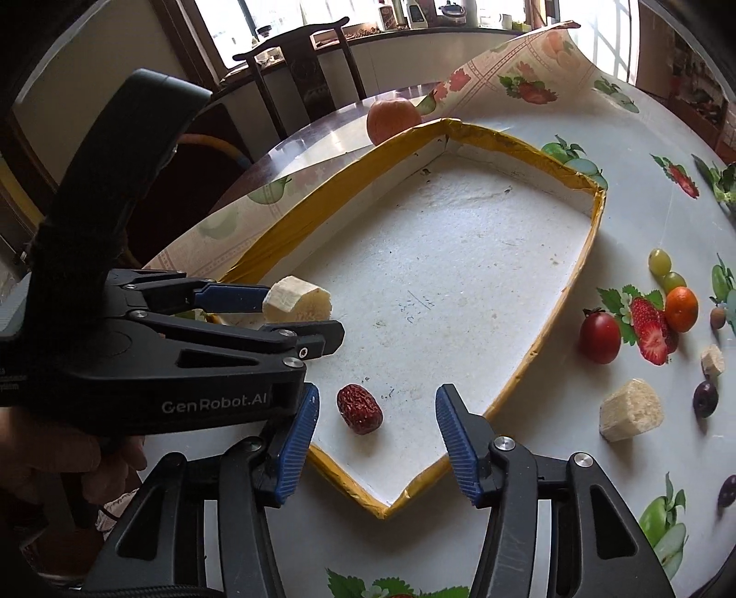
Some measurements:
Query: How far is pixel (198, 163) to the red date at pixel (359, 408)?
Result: roughly 1244 millimeters
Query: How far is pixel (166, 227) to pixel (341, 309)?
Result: roughly 1341 millimeters
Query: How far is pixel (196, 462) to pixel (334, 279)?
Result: roughly 169 millimeters
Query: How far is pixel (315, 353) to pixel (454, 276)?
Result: roughly 118 millimeters
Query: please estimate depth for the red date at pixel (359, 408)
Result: roughly 145 millimeters
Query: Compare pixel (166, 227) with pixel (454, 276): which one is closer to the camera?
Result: pixel (454, 276)
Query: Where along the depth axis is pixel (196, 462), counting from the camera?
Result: roughly 68 millimeters
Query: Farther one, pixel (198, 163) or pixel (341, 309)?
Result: pixel (198, 163)
